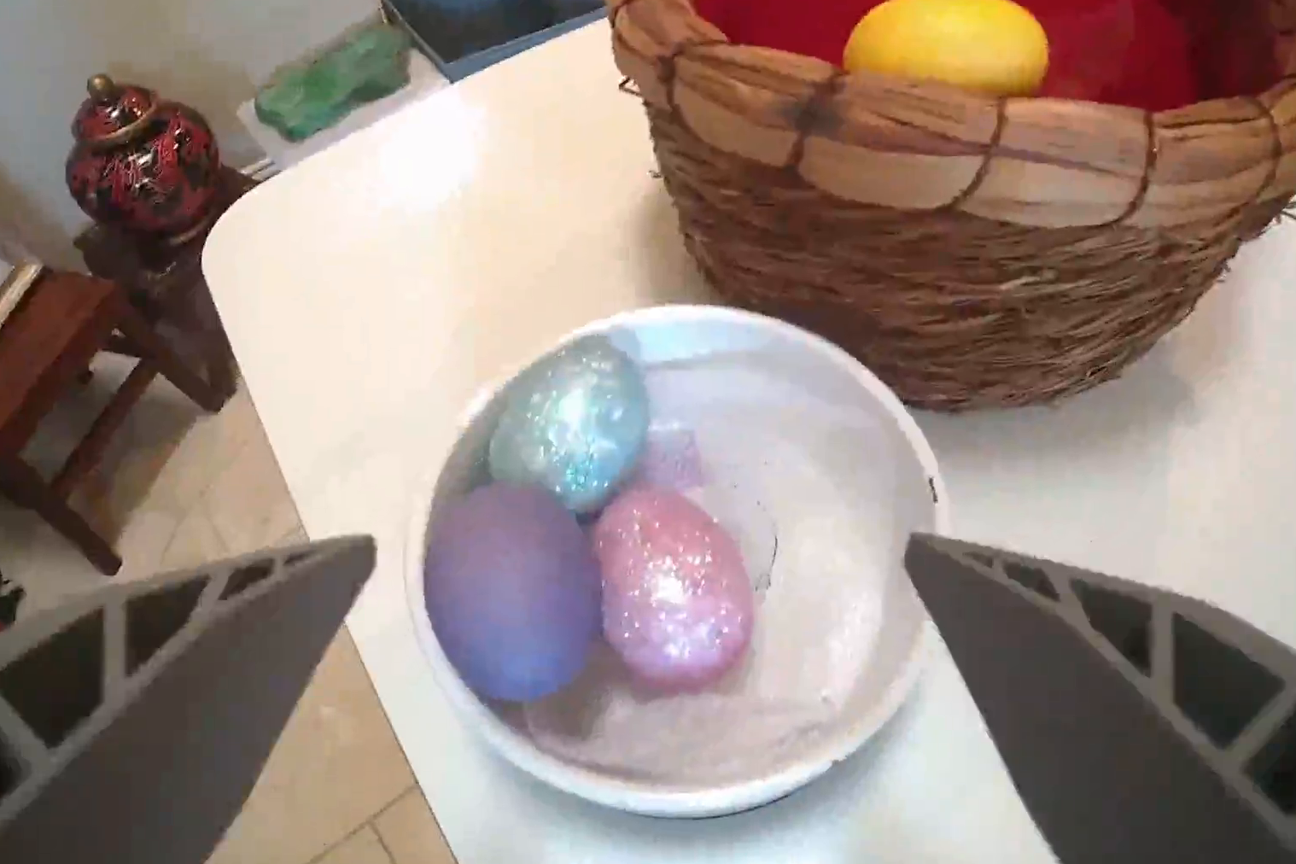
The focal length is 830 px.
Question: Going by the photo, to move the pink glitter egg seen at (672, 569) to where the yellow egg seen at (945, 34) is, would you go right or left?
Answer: right

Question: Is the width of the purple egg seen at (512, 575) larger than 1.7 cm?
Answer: yes

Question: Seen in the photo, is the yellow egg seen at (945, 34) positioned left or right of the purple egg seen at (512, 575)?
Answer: right

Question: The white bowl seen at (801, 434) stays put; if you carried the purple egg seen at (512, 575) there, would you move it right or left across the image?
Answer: right

